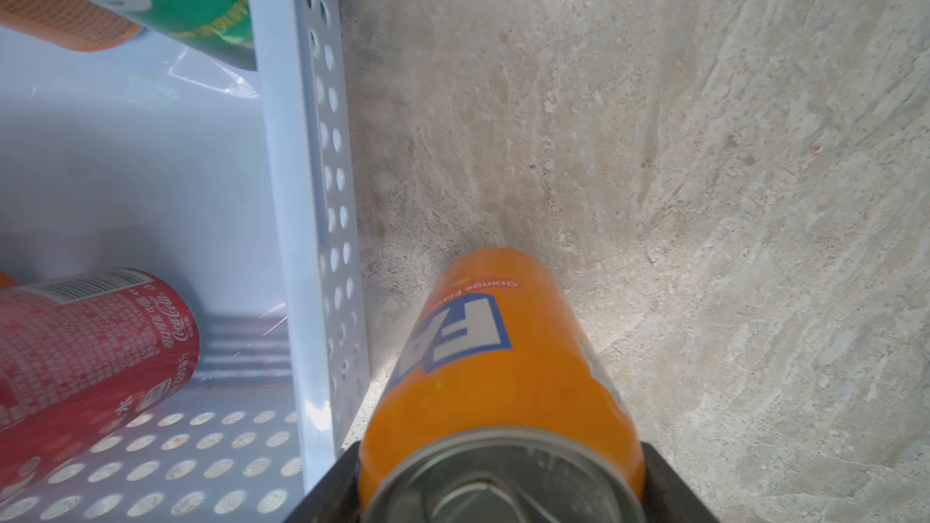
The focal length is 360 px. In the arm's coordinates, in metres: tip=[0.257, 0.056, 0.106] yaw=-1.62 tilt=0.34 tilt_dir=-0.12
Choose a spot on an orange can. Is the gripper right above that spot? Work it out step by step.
Orange can: pixel (500, 357)
Going straight down, the gripper lands at: (496, 330)
Error right in the image ≈ 0.000 m
Error up in the image ≈ 0.028 m, after correcting for the viewing angle (in raw pixels, the point is below the landing spot)
Image right, in the arm's axes = (cos(yaw), sin(yaw)) = (cos(-1.62), sin(-1.62)) = (-0.049, -0.999)
Image up, in the arm's axes = (-sin(yaw), cos(yaw)) = (0.999, -0.049)
Move = error right * image right + error up * image up = 0.000 * (-0.049, -0.999) + 0.028 * (0.999, -0.049) = (0.028, -0.001) m
New position = tip + move = (0.257, 0.056) + (0.028, -0.001) = (0.285, 0.055) m
Distance to move = sqrt(0.028^2 + (-0.001)^2) = 0.028 m
Lined up (within 0.02 m)? 0.028 >= 0.02, so no
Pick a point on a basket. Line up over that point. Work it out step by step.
Basket: pixel (299, 189)
Going straight down, the gripper lands at: (496, 330)
Error right in the image ≈ -0.053 m
Error up in the image ≈ 0.065 m
Image right, in the arm's axes = (cos(yaw), sin(yaw)) = (cos(-1.62), sin(-1.62)) = (-0.049, -0.999)
Image up, in the arm's axes = (-sin(yaw), cos(yaw)) = (0.999, -0.049)
Move = error right * image right + error up * image up = -0.053 * (-0.049, -0.999) + 0.065 * (0.999, -0.049) = (0.068, 0.050) m
New position = tip + move = (0.257, 0.056) + (0.068, 0.050) = (0.325, 0.106) m
Distance to move = sqrt(0.068^2 + 0.050^2) = 0.084 m
Lined up already (within 0.02 m)? 0.084 >= 0.02, so no
